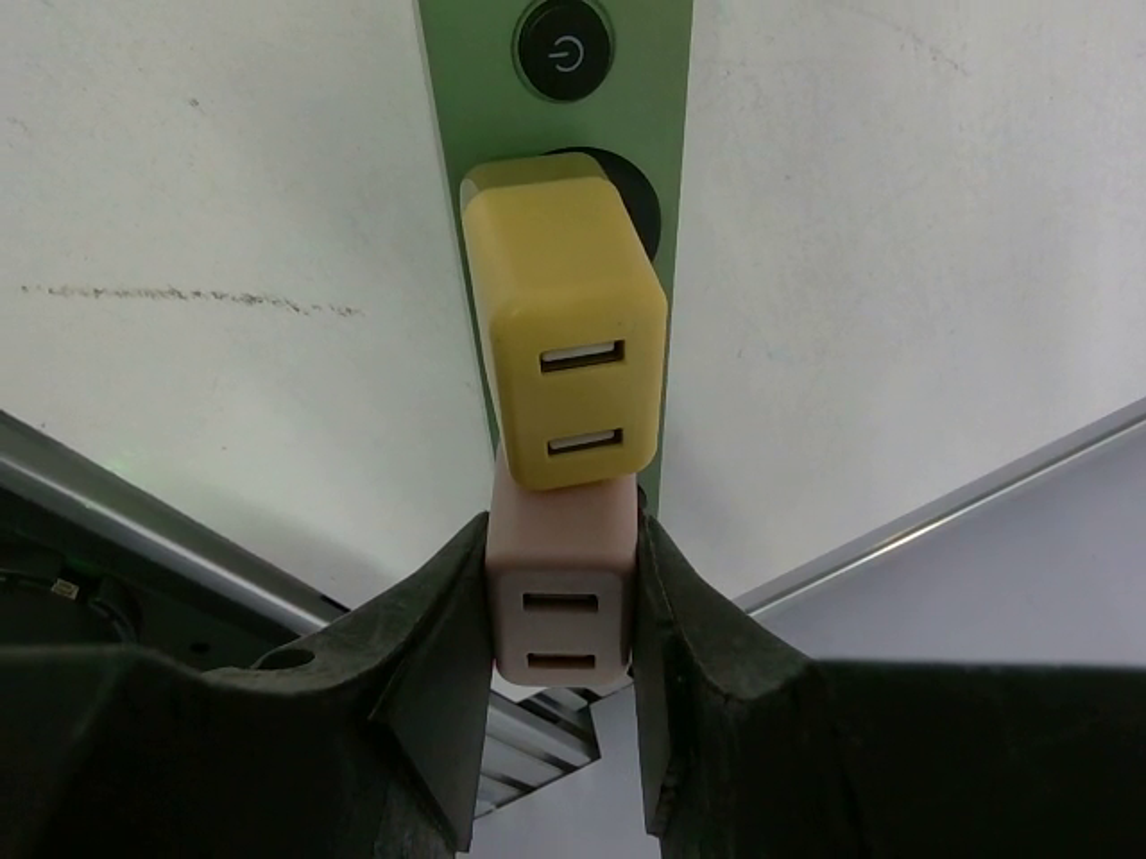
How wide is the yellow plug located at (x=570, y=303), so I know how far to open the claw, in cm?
2.7 centimeters
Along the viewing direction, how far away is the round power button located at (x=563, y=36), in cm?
Depth: 11.5 centimeters.
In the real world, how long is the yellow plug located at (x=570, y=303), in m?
Estimated 0.057 meters.
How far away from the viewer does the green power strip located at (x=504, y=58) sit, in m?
Maybe 0.116 meters.
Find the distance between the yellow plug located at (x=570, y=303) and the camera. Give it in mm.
Close to 98 millimeters.
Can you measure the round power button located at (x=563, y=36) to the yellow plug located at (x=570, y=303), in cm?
About 5.0 centimeters.
